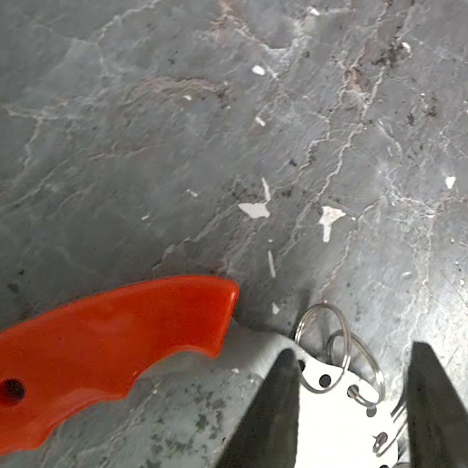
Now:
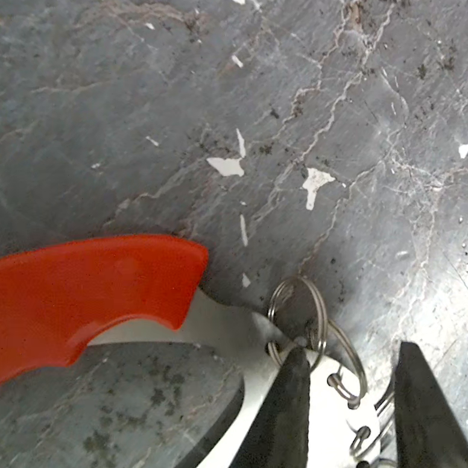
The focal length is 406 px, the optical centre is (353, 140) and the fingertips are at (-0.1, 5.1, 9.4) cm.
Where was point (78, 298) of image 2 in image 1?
[128, 336]
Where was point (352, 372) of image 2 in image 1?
[369, 383]
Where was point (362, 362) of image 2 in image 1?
[380, 372]
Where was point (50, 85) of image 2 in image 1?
[106, 152]
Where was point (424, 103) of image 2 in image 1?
[414, 145]
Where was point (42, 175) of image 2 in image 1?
[99, 230]
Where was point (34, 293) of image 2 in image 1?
[90, 334]
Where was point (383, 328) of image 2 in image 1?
[395, 342]
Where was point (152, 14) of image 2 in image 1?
[189, 87]
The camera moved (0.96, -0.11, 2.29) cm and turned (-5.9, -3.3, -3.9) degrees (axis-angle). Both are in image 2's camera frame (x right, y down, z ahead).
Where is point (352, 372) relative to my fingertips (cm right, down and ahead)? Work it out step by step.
Match in image 1: (369, 383)
Lens distortion: small
With the camera's turn undone = (369, 383) rotated by (5.9, 3.3, 3.9) degrees = (377, 331)
Shift in y = 331 - 372 = -41 px
Pixels from centre = 331 - 140 = 191 px
Depth = (focal length * move down - pixels from centre * move ahead) / shift = (406 * (-0.11) - 191 * 2.29) / (-41) = (-44.66 - 437.39) / (-41) = -482.05 / (-41) = 11.8 cm
Right of the camera: about 0.0 cm
Down from the camera: about 6.3 cm
From the fingertips = (right, down, depth) - fingertips = (0.0, 6.3, 11.8) - (-0.1, 5.1, 9.4) = (0.1, 1.2, 2.4) cm
Between the fingers? no
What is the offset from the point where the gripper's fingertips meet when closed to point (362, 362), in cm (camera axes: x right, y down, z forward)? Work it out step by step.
Match in image 1: (380, 372)
Lens distortion: small
With the camera's turn undone = (380, 372) rotated by (5.9, 3.3, 3.9) degrees = (388, 322)
Shift in y = 322 - 362 = -40 px
Pixels from centre = 322 - 140 = 182 px
Depth = (focal length * move down - pixels from centre * move ahead) / shift = (406 * (-0.11) - 182 * 2.29) / (-40) = (-44.66 - 416.78) / (-40) = -461.44 / (-40) = 11.5 cm
Right of the camera: about 0.3 cm
Down from the camera: about 5.8 cm
From the fingertips = (right, down, depth) - fingertips = (0.3, 5.8, 11.5) - (-0.1, 5.1, 9.4) = (0.4, 0.7, 2.1) cm
Between the fingers? no
